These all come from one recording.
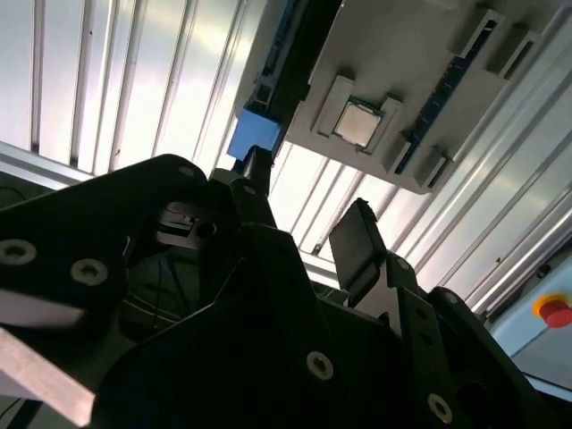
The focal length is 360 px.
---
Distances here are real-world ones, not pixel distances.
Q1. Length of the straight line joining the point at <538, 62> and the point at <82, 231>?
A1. 36.7 centimeters.

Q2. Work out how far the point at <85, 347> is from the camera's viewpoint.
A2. 6.2 centimeters.

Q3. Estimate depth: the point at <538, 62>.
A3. 29.8 centimeters.

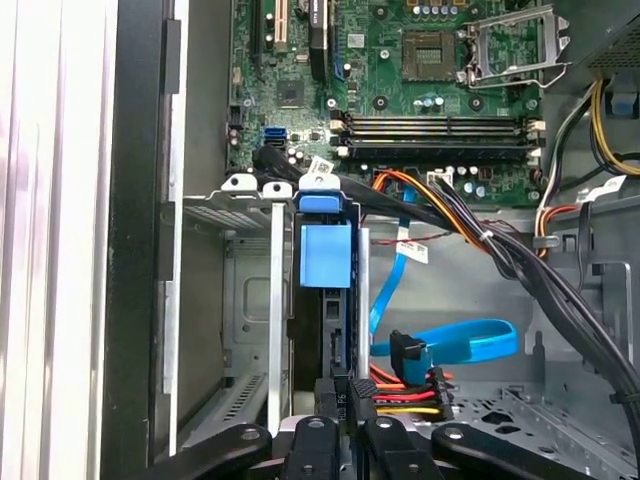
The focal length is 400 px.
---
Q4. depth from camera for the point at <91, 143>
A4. 15.6 centimeters.

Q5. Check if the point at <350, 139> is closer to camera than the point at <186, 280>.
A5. No.

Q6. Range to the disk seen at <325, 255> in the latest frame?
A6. 16.7 centimeters.

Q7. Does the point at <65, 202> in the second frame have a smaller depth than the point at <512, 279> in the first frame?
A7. Yes.

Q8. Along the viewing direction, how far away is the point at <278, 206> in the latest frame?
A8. 17.1 centimeters.

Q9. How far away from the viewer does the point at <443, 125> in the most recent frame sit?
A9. 30.2 centimeters.

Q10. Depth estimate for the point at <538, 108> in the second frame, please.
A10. 30.7 centimeters.

